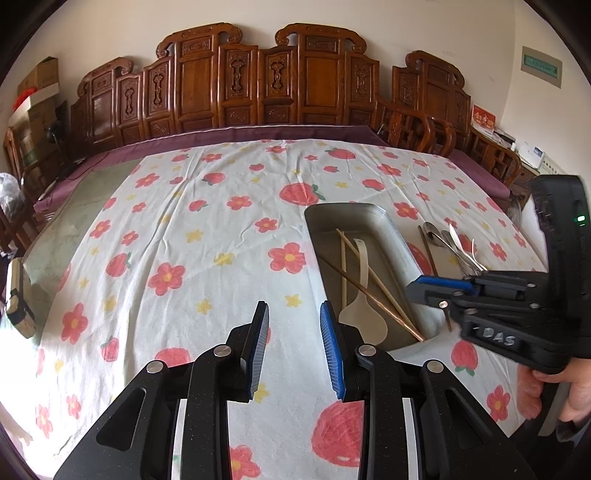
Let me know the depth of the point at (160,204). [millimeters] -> 386 mm.
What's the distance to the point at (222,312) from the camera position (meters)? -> 0.245 m.
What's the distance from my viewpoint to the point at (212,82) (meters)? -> 0.931 m.
